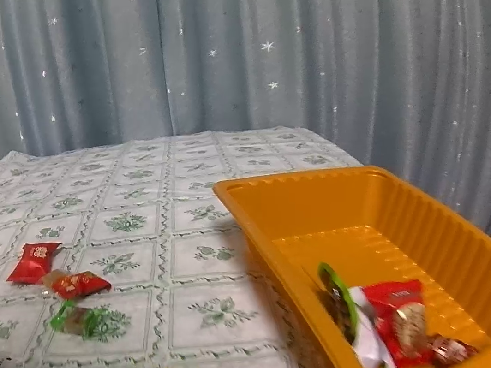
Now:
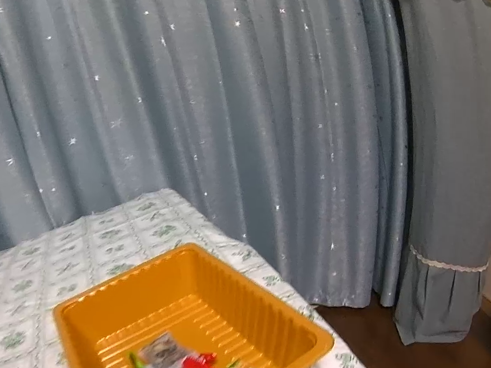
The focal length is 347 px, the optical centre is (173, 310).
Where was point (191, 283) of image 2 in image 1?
[372, 211]
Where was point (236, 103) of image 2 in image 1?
[388, 68]
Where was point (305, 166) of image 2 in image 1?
[433, 156]
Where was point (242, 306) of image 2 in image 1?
[449, 248]
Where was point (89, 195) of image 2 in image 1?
[217, 113]
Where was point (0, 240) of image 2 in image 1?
[104, 137]
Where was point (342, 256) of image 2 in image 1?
hidden
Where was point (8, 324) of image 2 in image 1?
[120, 206]
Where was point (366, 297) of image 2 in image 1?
hidden
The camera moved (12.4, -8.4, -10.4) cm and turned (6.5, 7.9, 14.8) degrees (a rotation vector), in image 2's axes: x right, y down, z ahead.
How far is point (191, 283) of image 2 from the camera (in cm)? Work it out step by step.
In image 1: (372, 211)
Lens distortion: too large to triangulate
Estimated depth ≈ 48.5 cm
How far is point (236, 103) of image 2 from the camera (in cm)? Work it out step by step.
In image 1: (388, 68)
Lens distortion: too large to triangulate
Estimated depth ≈ 85.3 cm
